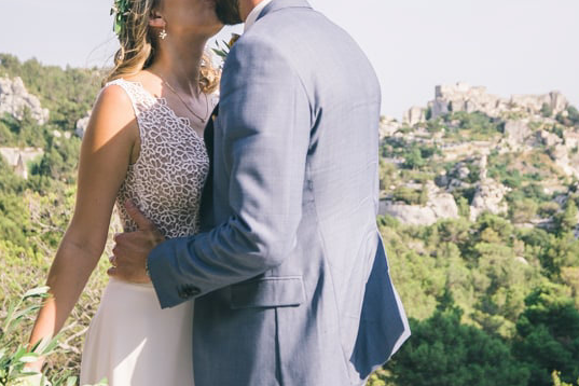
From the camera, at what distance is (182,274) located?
5.98 feet

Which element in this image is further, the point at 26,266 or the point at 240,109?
the point at 26,266

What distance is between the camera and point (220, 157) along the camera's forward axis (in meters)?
1.81

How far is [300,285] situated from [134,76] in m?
0.88

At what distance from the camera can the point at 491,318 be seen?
2675cm

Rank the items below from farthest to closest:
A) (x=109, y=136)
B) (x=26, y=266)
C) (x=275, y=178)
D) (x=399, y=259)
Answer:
(x=399, y=259) → (x=26, y=266) → (x=109, y=136) → (x=275, y=178)

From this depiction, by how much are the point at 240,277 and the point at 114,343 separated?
54 cm

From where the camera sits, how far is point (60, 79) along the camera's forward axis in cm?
6072

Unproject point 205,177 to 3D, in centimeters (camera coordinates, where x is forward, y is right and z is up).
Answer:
(217, -24, 5)

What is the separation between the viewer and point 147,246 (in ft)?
6.75

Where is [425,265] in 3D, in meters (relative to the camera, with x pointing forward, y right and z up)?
(37.33, 7.08, -3.73)

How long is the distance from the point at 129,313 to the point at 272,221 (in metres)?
0.63

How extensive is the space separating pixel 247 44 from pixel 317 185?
1.32 ft

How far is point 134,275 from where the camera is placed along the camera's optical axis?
2067 millimetres

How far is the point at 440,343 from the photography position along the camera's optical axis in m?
18.1

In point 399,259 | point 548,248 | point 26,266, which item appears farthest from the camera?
point 548,248

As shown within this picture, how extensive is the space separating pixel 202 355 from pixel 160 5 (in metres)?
1.09

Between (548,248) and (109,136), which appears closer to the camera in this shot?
(109,136)

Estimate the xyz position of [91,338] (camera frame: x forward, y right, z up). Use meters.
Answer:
(2.19, -0.57, -0.42)

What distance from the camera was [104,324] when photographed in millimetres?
2136

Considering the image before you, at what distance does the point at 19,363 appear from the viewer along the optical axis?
1.73 meters

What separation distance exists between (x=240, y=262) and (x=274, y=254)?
8cm

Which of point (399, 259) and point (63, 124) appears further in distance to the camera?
point (63, 124)
